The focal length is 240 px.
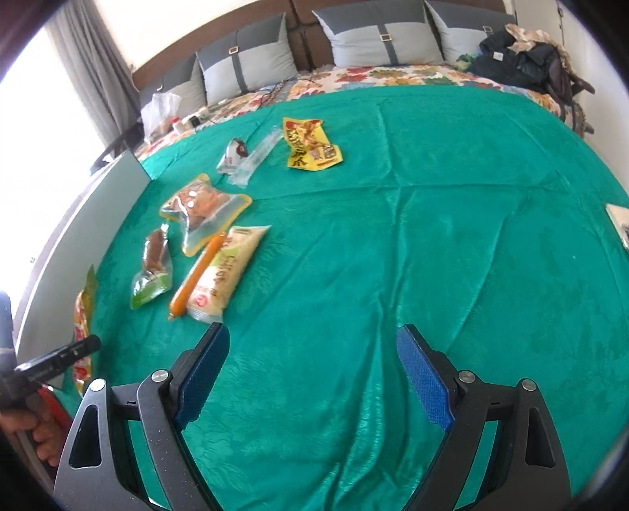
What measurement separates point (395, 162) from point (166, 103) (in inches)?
59.66

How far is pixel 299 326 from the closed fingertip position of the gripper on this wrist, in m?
0.042

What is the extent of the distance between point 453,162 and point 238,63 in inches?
50.43

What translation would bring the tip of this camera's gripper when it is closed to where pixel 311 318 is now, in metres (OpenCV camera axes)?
(-0.001, 0.005, 0.040)

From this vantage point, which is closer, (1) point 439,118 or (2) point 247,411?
(2) point 247,411

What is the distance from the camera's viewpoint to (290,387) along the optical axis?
0.144 meters

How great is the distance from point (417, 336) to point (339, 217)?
0.475ft

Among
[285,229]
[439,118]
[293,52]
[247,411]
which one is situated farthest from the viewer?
[293,52]

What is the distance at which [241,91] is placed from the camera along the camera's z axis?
40.91 inches

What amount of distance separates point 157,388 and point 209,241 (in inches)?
7.96

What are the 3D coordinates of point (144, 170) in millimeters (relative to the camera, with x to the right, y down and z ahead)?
(-387, -208, 439)

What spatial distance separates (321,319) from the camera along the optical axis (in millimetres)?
167

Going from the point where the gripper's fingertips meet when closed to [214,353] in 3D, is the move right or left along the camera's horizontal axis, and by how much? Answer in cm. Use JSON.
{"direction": "left", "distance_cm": 4.3}

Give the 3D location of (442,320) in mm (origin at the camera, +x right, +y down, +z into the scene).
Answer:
(88, 40, 141)

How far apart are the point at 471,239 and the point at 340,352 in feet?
0.450

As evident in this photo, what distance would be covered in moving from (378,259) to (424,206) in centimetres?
7.2

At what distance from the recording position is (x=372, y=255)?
186 millimetres

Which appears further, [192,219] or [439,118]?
[439,118]

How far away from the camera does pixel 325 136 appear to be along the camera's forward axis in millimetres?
310

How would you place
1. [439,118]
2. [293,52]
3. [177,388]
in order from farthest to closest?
[293,52] > [439,118] > [177,388]

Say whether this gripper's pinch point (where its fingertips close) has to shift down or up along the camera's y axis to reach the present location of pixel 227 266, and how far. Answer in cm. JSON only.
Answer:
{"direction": "up", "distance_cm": 3.1}

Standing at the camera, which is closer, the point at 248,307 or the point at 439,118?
the point at 248,307

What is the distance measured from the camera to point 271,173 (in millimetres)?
301

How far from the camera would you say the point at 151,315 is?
0.213 meters

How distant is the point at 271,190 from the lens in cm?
27.6

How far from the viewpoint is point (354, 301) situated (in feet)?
0.553

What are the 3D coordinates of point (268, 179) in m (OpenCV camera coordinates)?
(-0.054, -0.103, 0.293)
